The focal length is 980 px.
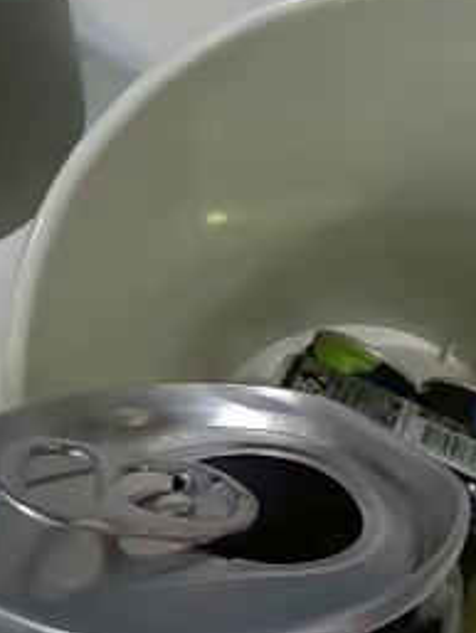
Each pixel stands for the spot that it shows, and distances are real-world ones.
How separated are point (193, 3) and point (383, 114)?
250 mm

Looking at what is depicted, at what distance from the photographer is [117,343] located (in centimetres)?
30.8

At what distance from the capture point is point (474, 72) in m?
0.291

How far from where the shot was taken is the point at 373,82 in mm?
300

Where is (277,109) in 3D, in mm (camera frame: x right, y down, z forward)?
(11, -61, 301)

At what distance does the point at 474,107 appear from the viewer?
0.304 meters

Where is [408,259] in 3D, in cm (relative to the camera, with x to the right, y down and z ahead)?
(6.9, -2.2, 40.6)

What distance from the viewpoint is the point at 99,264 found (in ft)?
0.926

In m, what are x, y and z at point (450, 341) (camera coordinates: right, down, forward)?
(0.097, 0.012, 0.453)

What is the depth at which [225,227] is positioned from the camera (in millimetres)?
344

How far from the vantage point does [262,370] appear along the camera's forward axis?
17.15 inches

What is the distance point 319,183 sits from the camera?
13.58 inches

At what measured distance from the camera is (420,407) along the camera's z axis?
38.2 cm
